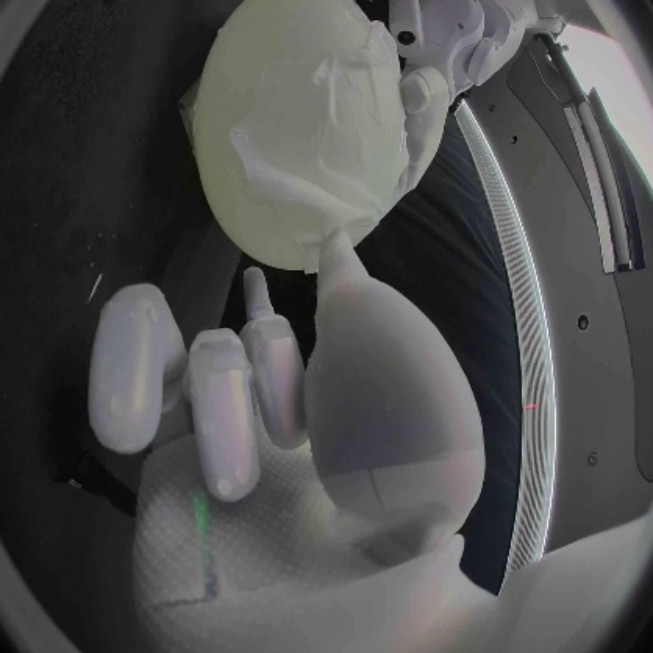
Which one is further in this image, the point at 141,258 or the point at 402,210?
the point at 402,210

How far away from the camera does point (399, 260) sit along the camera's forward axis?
0.898 meters

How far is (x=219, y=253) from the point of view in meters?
0.240

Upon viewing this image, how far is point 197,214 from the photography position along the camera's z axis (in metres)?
0.156

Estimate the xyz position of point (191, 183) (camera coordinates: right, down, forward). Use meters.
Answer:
(-0.107, -0.090, 0.129)

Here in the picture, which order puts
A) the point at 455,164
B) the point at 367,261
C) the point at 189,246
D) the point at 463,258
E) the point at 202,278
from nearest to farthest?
the point at 189,246, the point at 202,278, the point at 367,261, the point at 463,258, the point at 455,164

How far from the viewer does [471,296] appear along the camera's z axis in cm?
101.4

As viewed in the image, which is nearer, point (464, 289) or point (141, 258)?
point (141, 258)

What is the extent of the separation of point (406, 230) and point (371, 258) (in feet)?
0.900

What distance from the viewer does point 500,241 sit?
1.241 meters

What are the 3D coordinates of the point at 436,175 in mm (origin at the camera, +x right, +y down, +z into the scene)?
(756, -798, 1166)

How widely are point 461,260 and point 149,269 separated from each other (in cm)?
132.7

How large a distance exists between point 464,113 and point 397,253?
1989 mm

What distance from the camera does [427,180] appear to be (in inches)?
43.57

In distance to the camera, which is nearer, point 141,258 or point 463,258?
point 141,258

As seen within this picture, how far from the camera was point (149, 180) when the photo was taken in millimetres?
82

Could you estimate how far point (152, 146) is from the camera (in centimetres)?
7.3

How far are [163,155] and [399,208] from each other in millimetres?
1073

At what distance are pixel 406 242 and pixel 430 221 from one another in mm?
256

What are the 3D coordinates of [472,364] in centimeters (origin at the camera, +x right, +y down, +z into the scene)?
(74.5, 16.4, 92.7)

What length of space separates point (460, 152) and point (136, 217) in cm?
221.6

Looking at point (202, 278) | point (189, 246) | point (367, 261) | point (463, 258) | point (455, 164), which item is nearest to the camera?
point (189, 246)

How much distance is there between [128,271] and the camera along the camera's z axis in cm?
8.7
